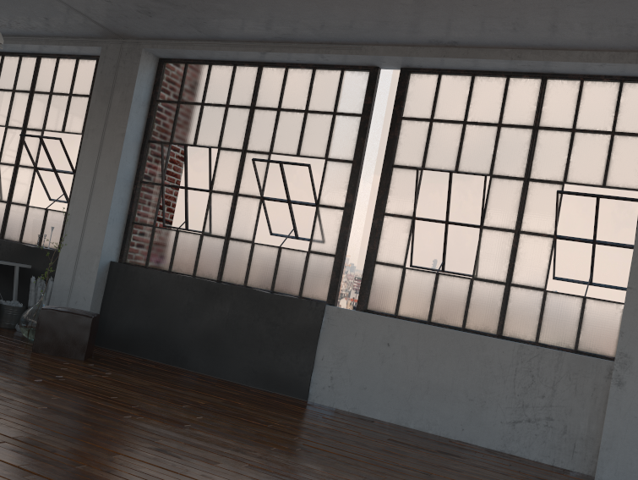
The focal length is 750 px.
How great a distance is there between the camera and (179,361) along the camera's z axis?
736 cm

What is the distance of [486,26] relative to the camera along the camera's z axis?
19.4ft

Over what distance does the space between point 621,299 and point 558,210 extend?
2321cm

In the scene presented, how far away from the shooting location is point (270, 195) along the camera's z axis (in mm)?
7363

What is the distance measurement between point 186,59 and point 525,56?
11.8ft

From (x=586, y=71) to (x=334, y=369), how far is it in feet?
10.8

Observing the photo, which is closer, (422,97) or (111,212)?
(422,97)

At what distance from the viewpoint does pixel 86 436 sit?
3930 mm

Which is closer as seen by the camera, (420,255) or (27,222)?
(420,255)

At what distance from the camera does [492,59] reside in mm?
6360

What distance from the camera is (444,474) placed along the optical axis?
474 centimetres

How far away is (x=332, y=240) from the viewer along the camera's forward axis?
706 centimetres

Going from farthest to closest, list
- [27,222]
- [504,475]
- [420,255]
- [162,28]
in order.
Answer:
1. [27,222]
2. [162,28]
3. [420,255]
4. [504,475]

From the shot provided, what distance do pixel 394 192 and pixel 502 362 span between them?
5.92 ft

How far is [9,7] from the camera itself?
7.63 m

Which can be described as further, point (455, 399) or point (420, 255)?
point (420, 255)

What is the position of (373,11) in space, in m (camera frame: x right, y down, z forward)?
(0.44, -1.82, 6.03)

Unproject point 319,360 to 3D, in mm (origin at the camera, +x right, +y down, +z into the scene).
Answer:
(7, 1090, 6788)

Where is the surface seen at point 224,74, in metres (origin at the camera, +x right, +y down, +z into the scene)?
(-0.99, -1.73, 7.82)

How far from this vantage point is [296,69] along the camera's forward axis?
748 cm

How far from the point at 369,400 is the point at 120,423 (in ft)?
8.92

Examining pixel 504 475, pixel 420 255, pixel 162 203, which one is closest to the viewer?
pixel 504 475

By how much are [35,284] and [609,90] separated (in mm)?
6134
